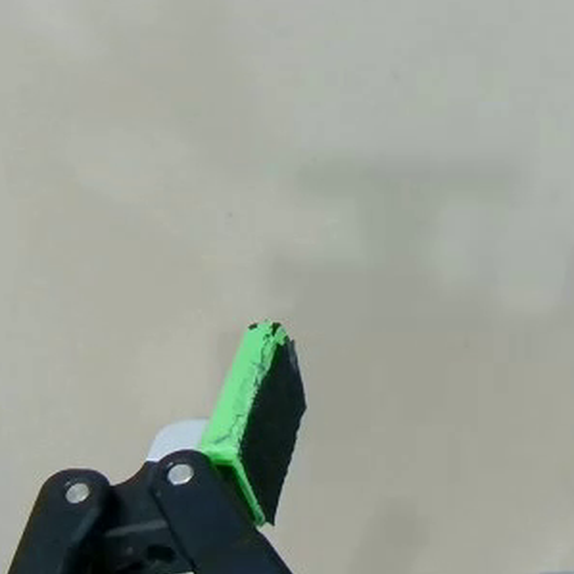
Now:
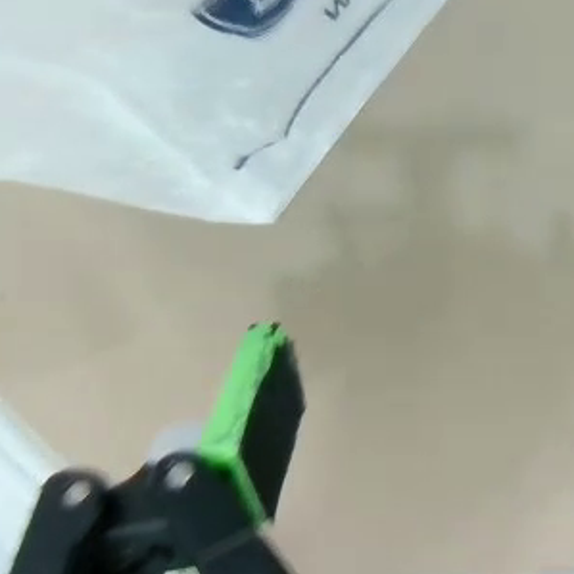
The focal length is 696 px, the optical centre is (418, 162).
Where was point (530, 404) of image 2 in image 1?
[448, 447]
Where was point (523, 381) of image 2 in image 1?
[434, 419]
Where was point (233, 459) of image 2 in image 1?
on the gripper
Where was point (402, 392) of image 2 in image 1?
hidden
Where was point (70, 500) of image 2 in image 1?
on the gripper
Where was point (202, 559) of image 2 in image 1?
on the gripper
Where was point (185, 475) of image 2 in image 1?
on the gripper
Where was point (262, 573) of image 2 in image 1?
on the gripper
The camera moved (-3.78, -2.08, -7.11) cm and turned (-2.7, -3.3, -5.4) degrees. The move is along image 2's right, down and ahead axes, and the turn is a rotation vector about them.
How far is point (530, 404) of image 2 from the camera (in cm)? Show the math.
Match in image 1: (448, 447)
Lens distortion: too large to triangulate
Estimated depth ≈ 31.5 cm
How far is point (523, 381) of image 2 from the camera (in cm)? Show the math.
Match in image 1: (434, 419)
Lens distortion: too large to triangulate
Estimated depth ≈ 31.5 cm
